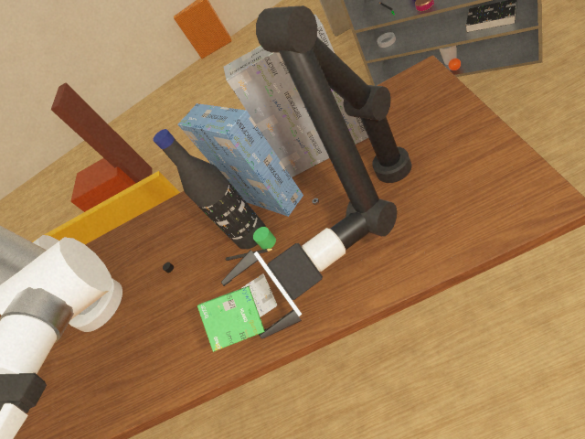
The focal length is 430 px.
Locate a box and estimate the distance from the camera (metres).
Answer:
[230, 318], 0.635 metres

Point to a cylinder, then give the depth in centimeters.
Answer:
[264,238], 86.2 centimeters

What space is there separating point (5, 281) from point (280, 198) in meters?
0.477

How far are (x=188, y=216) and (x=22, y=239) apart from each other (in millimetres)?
443

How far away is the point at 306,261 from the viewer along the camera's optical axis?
65.3 centimetres

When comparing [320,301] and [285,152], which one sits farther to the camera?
[285,152]

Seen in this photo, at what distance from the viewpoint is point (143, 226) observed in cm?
113.3

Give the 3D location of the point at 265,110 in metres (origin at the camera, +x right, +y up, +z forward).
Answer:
(-0.053, 0.218, 0.852)

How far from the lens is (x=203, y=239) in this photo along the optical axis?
3.266ft

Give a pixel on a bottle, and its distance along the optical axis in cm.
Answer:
(212,193), 78.8 cm

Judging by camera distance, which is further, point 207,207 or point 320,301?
point 207,207

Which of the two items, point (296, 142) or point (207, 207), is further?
point (296, 142)

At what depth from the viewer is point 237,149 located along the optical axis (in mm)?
772

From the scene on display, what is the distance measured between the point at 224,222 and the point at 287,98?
0.275 m

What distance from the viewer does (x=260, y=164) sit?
2.684ft

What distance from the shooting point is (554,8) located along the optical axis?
2.142 meters

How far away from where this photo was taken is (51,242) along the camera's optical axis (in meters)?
0.903

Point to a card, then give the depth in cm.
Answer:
(261,294), 82.0 cm

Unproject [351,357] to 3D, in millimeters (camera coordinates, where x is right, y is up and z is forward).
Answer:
(214, -497, 1531)

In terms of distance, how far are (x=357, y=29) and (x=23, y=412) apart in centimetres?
210.0

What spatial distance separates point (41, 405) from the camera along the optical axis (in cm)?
90.8
